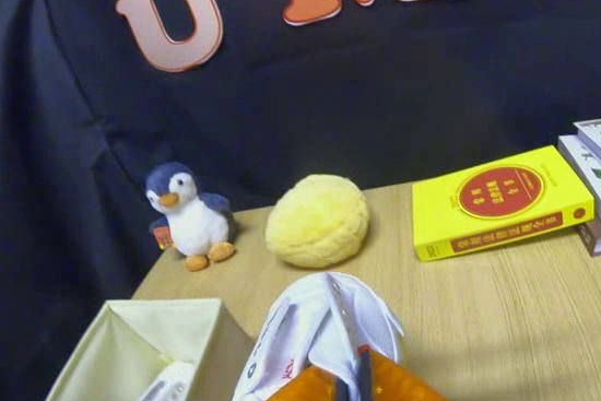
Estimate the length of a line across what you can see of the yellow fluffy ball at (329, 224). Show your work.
Physical size ≈ 14.2 cm
Opposite edges: (275, 206), (364, 236)
Size in the image = √((364 - 275)² + (236 - 206)²) = 94 px
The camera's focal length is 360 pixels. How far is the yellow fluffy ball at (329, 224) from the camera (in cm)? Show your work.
Distance = focal length · physical size / size in the image = 360 · 14.2 / 94 = 54.4 cm
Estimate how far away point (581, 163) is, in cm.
48.0
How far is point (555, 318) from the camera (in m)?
0.354
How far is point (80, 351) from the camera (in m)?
0.285
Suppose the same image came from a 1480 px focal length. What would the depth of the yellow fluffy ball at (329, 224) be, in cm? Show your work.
Distance = focal length · physical size / size in the image = 1480 · 14.2 / 94 = 223.6 cm
